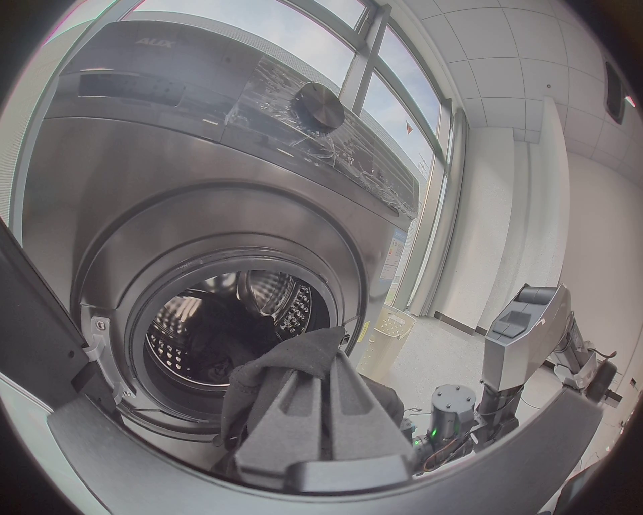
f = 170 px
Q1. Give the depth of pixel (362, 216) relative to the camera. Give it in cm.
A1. About 25.1 centimetres.

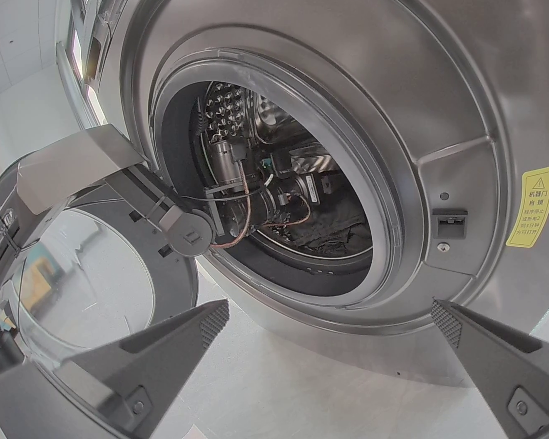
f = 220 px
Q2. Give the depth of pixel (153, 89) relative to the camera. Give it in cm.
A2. About 20.1 centimetres.

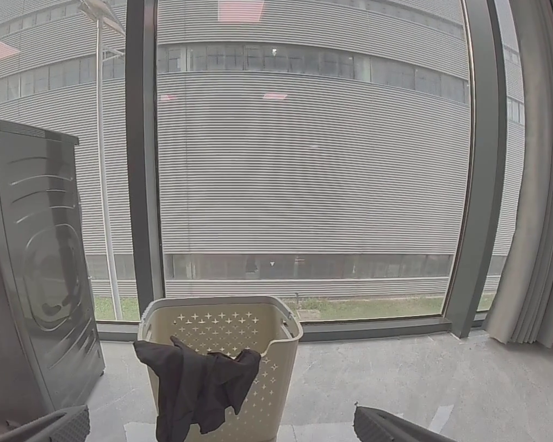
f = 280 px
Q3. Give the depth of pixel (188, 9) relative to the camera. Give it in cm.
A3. About 96.3 centimetres.

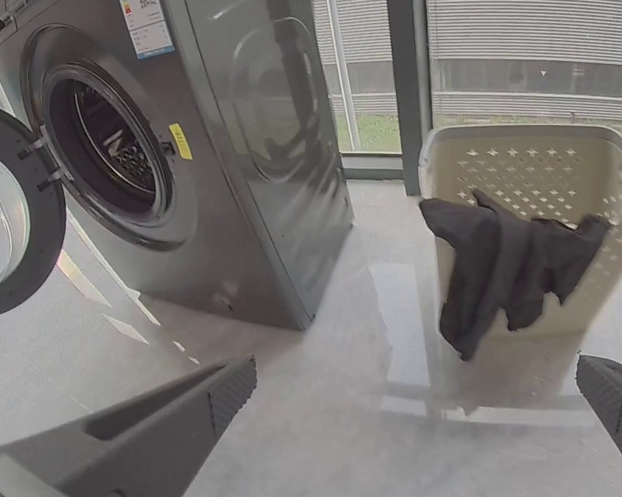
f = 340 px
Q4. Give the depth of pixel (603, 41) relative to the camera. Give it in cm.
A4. About 56.8 centimetres.

